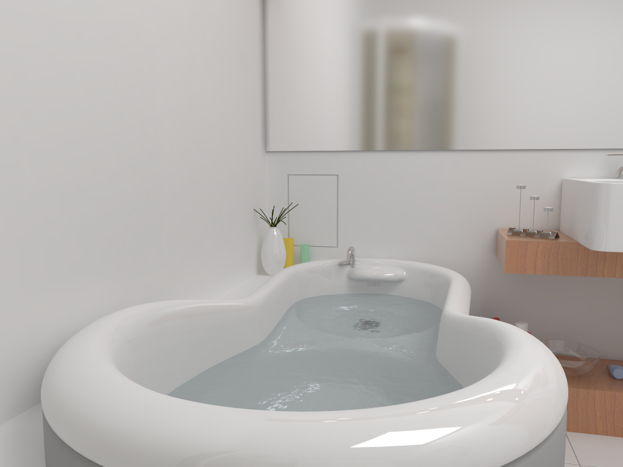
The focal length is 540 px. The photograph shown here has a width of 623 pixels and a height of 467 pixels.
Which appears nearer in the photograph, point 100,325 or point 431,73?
point 100,325

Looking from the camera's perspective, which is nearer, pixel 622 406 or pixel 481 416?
pixel 481 416

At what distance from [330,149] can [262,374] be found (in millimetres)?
1270

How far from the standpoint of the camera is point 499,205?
229 centimetres

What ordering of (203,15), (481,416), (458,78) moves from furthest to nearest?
(458,78) → (203,15) → (481,416)

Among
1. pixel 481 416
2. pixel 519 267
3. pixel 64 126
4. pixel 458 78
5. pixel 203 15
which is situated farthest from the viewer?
pixel 458 78

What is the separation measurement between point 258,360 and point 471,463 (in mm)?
913

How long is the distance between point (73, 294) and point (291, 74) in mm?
1541

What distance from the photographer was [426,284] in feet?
7.19

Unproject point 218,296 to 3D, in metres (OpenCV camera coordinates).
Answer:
(-0.35, 0.24, 2.02)

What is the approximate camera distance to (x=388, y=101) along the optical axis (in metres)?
2.34

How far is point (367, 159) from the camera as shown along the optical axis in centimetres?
240

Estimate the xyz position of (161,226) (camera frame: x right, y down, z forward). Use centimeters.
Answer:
(-44, -2, 160)

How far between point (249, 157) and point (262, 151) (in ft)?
0.56

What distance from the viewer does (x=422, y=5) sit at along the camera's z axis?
2.26 metres

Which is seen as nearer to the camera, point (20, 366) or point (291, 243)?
point (20, 366)

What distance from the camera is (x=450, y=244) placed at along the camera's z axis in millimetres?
2361

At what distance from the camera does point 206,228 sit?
1.90 metres

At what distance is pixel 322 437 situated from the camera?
26.6 inches

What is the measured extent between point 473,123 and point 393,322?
95 cm

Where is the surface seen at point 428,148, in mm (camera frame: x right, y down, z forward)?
(502, -366, 2324)

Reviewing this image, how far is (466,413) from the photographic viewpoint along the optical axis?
0.74m

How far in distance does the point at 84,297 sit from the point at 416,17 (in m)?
1.76
